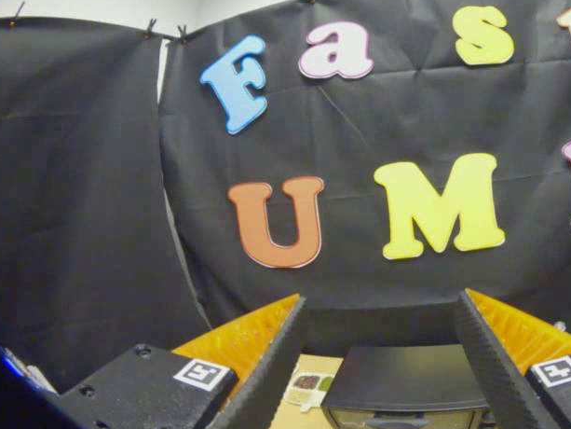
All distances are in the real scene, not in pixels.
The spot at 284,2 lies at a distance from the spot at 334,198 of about 0.854 m.
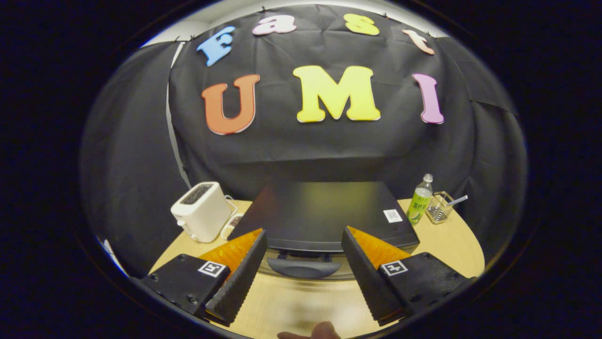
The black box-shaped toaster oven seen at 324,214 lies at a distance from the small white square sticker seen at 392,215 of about 0.132 m.
